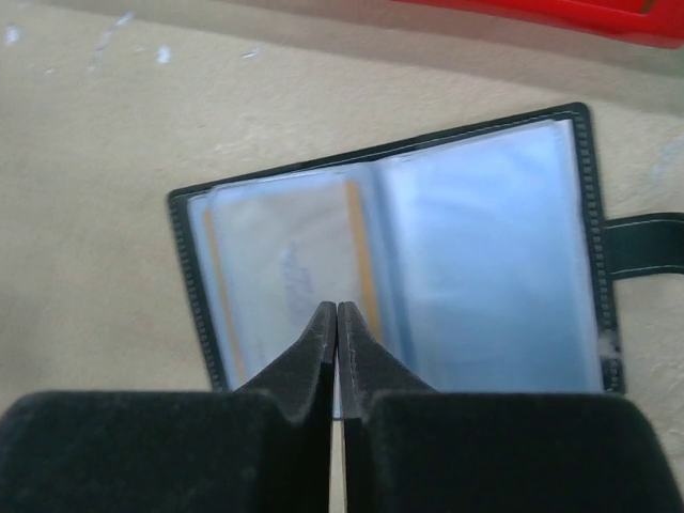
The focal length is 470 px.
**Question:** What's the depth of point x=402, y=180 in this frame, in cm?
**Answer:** 17.0 cm

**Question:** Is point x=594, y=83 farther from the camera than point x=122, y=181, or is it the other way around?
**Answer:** point x=122, y=181

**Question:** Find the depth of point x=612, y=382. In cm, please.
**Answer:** 16.6 cm

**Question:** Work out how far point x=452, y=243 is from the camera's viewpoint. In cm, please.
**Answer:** 16.9 cm

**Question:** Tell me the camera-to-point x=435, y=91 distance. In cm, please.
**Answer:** 16.6 cm

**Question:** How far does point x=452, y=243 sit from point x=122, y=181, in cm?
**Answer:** 13.8 cm

